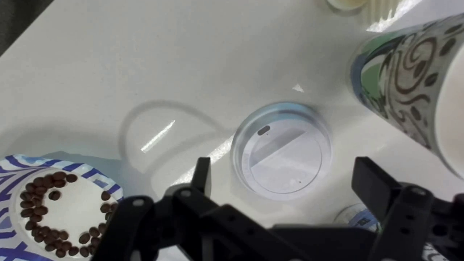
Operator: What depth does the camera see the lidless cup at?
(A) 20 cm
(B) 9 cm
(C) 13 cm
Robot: (C)
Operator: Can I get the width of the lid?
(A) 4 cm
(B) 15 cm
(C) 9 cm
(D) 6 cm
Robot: (C)
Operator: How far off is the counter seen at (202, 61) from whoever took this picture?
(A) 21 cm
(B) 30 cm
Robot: (A)
